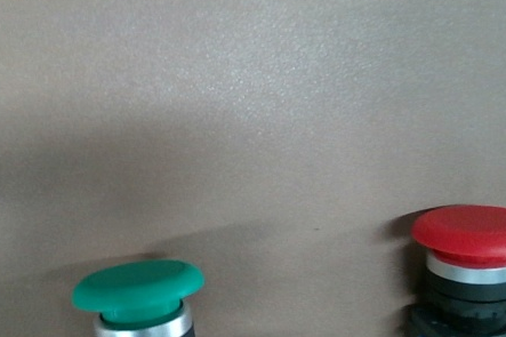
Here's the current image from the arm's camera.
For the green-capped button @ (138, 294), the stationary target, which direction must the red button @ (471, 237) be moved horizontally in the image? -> left
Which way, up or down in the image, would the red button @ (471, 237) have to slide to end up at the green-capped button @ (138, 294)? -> down
